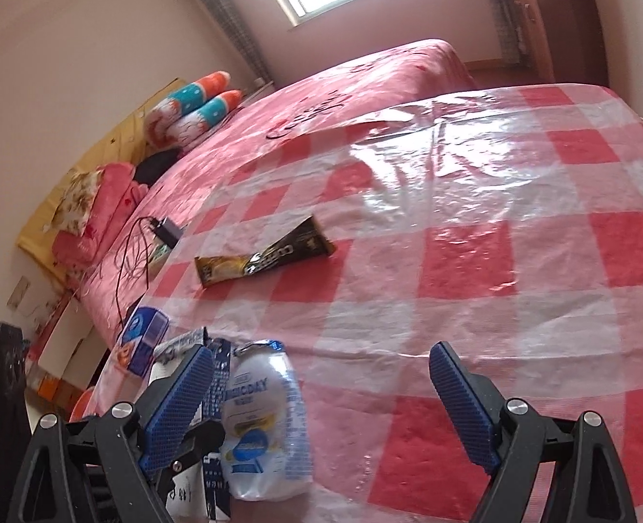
Roughly how far is the spot at (486, 238) from the spot at (173, 426) in the actual scene in inches? Digits only. 7.2
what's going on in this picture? a two-fingered gripper is held over a checked table covering with a few packages on it, with a pink-covered bed in the background.
Using depth, how far is the spot at (464, 244) from the MAGICDAY pouch at (261, 418) in inches? Digits only. 6.0
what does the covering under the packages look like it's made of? it looks like shiny, wrinkled plastic.
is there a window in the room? yes, near the top
